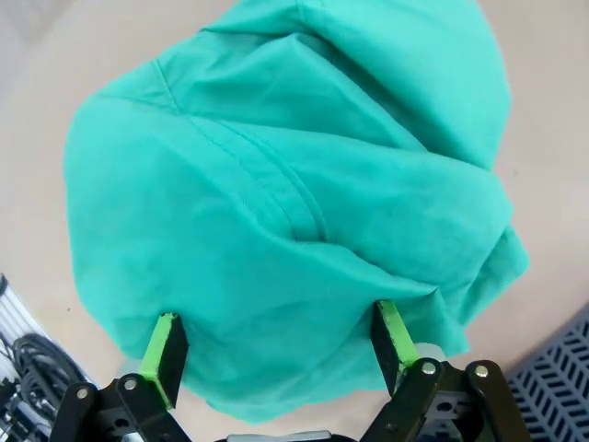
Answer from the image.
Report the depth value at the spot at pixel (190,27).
0.174 meters
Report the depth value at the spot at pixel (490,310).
0.217 meters
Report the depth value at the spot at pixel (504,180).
0.190 meters
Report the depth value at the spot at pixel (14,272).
0.232 meters
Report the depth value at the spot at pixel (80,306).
0.235 meters
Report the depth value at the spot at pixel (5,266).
0.231 meters
